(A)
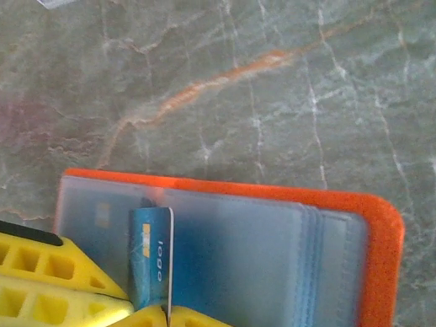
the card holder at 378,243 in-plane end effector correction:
right 55 millimetres / up 24 millimetres
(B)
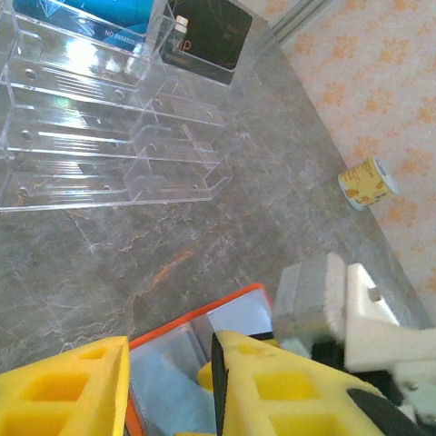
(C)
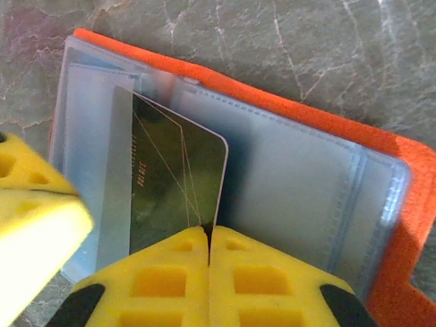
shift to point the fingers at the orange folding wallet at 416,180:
right 44 millimetres / up 27 millimetres
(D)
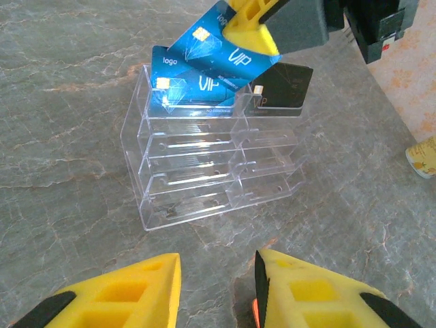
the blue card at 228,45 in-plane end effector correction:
right 6 millimetres / up 66 millimetres
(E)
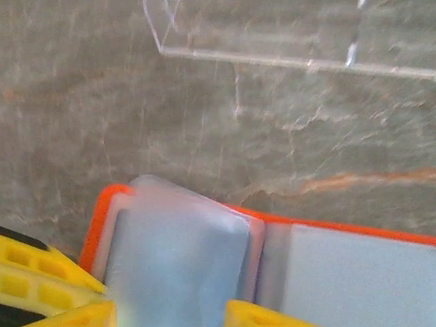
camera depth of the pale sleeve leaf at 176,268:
146 millimetres
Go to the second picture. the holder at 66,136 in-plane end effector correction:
left 69 millimetres / up 19 millimetres
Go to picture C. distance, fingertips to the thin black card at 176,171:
24 millimetres
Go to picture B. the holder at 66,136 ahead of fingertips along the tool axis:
163 millimetres
